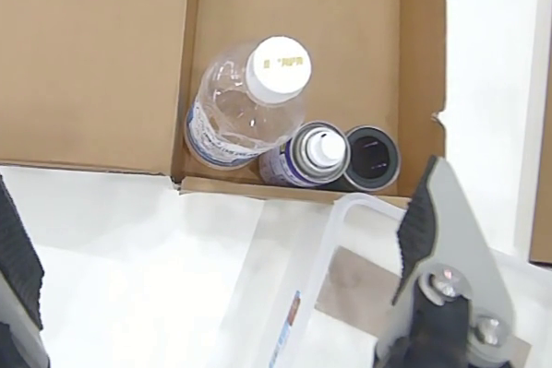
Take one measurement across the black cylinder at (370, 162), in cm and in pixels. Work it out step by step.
True size ≈ 5.0 cm
Endpoints: (365, 192), (377, 128)
Apparent size = sqrt((377 - 365)^2 + (192 - 128)^2) = 65 px
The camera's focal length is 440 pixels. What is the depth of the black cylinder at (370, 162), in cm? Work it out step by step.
Depth = focal length * true size / apparent size = 440 * 5.0 / 65 = 33.8 cm
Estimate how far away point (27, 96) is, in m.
0.33
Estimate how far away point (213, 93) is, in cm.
26.2
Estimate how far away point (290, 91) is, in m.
0.21
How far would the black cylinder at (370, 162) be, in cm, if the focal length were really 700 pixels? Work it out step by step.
Depth = focal length * true size / apparent size = 700 * 5.0 / 65 = 53.8 cm
